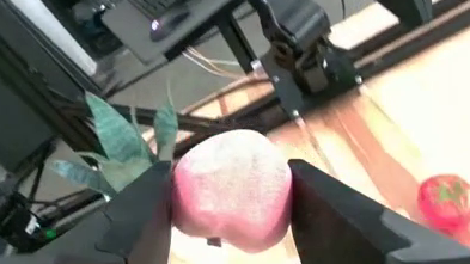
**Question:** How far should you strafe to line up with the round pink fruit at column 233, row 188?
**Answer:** Left 0.2 cm

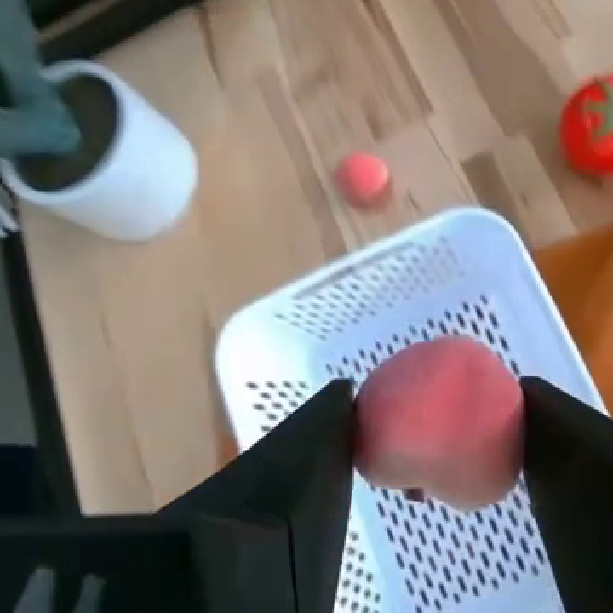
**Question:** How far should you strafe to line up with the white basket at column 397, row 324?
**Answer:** Left 0.7 cm

